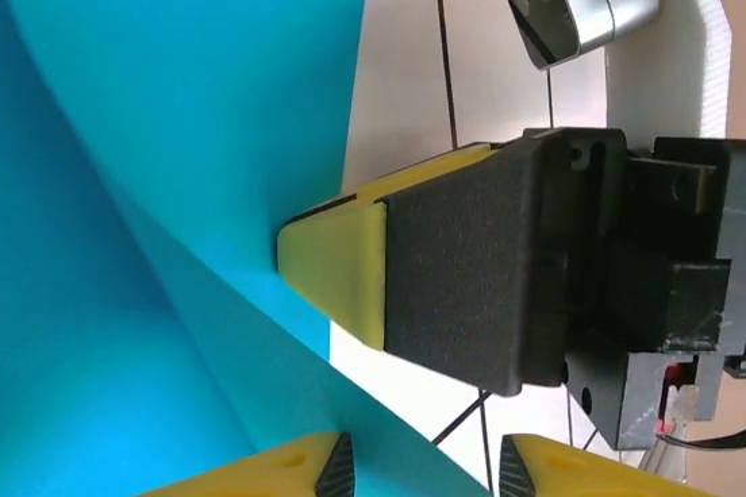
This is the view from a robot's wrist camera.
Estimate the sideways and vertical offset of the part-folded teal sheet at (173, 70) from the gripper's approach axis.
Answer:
5.7 centimetres left, 5.8 centimetres up
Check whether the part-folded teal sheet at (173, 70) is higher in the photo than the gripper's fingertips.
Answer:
yes
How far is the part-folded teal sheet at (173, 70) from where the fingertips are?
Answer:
10.0 centimetres
